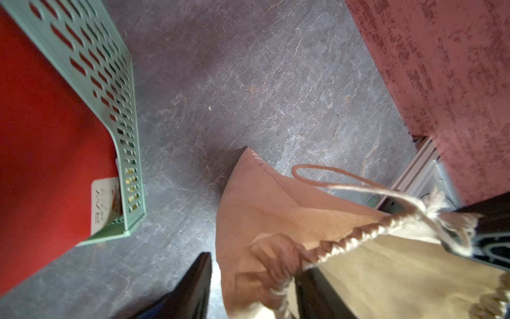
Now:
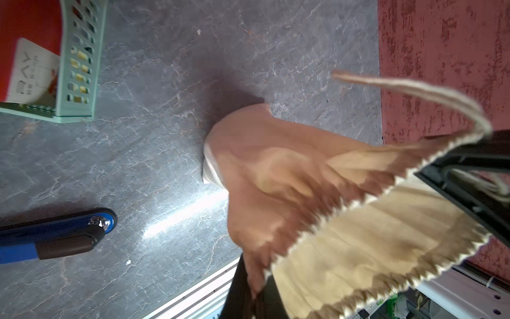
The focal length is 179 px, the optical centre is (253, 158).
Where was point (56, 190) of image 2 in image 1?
[129, 289]
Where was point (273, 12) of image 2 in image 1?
[264, 64]
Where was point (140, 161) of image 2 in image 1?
[190, 236]
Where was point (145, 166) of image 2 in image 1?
[196, 239]
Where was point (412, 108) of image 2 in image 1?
[424, 86]
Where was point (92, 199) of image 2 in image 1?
[159, 287]
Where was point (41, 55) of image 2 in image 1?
[104, 184]
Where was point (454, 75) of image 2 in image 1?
[455, 45]
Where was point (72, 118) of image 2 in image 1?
[135, 225]
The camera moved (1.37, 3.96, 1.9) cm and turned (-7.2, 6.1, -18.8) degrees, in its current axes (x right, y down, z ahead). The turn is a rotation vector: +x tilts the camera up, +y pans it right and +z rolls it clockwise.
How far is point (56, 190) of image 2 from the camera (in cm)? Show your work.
Same point in image 1: (129, 289)
Lens distortion: small, but non-square pixels can throw off triangulation
Depth: about 26.7 cm
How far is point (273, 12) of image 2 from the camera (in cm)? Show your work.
Same point in image 1: (264, 64)
Lens distortion: small, but non-square pixels can throw off triangulation
Depth: about 34.5 cm
